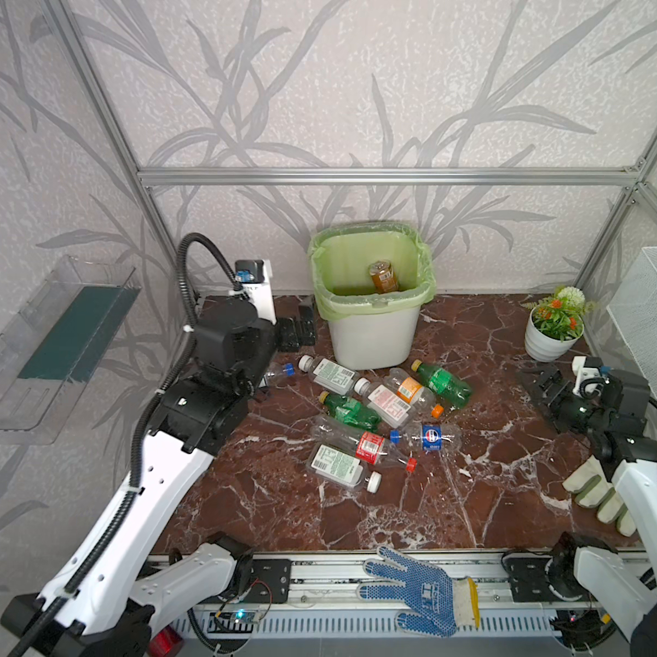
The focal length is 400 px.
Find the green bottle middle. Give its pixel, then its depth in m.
(349, 411), 0.939 m
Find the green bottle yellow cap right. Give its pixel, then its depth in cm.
(452, 391), 96.2 cm
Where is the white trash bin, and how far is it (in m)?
(372, 341), 1.011 m
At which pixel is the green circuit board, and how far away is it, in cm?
(235, 619), 71.5 cm
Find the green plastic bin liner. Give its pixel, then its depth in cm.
(341, 260), 102.4 cm
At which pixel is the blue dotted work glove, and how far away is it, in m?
(437, 602), 0.725 m
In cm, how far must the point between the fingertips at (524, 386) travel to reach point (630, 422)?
22.0
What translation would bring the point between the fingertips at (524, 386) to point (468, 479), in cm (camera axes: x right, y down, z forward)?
-9.7, 21.2, 6.1
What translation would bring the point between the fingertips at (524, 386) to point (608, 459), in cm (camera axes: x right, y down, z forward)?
3.4, 7.5, -23.0
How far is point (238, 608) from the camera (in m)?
0.730
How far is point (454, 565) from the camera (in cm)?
78.3
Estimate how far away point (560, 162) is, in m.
0.975
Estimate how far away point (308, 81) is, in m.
0.837
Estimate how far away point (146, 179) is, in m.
0.957
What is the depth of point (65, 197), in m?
0.769
